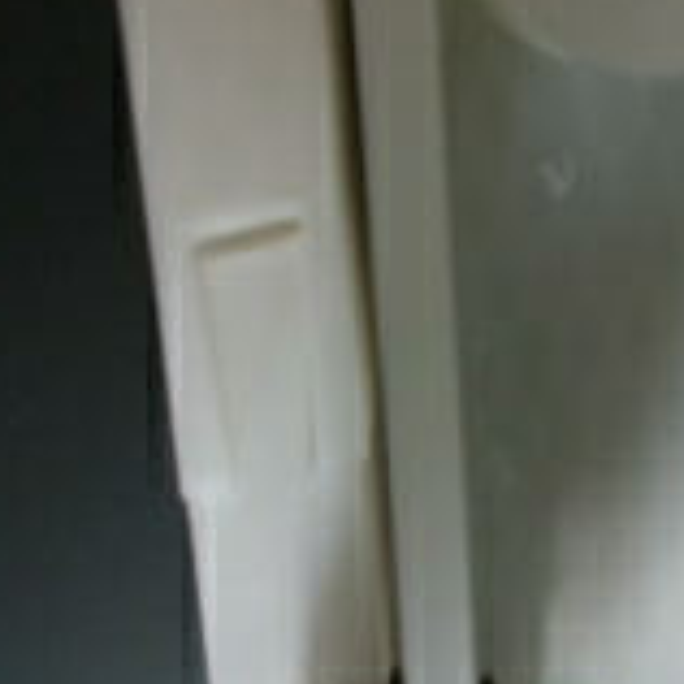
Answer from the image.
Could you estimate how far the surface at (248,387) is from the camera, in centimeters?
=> Roughly 7.7 cm
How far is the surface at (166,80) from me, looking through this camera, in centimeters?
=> Roughly 7.4 cm
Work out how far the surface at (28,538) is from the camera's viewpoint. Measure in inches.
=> Roughly 4.5 in
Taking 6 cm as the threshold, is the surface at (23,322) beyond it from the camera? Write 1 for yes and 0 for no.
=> 1
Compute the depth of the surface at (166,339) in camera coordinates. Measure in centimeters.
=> Roughly 7.7 cm
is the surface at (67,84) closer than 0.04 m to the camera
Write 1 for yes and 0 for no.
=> 0
